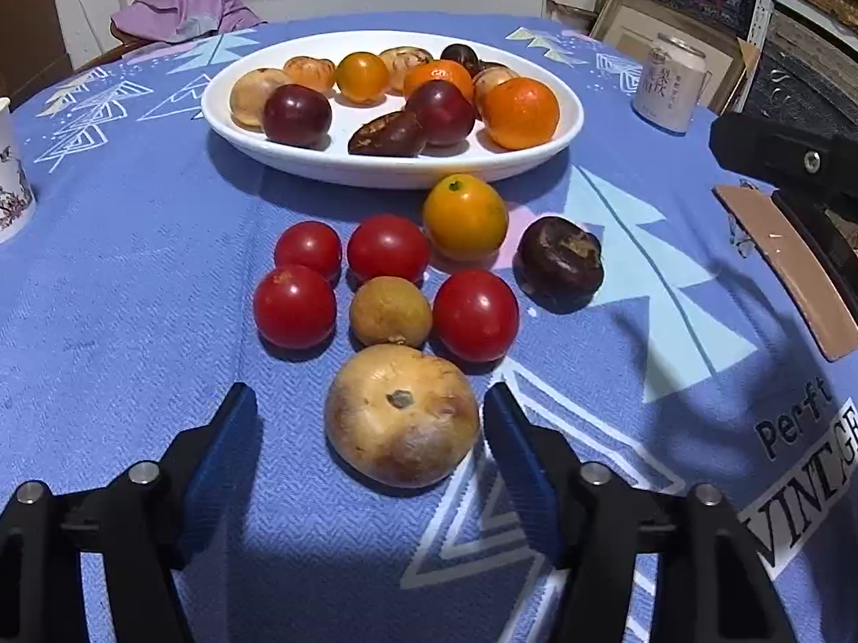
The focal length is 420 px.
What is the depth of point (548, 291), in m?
0.16
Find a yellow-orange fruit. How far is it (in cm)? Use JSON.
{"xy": [465, 216], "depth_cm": 16.0}
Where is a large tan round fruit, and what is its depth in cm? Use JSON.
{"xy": [400, 414], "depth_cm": 10.7}
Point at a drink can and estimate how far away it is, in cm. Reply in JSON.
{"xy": [669, 83], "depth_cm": 27.4}
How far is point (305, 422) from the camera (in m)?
0.13
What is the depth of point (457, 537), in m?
0.11
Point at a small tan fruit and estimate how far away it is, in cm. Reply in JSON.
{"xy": [390, 311], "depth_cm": 13.8}
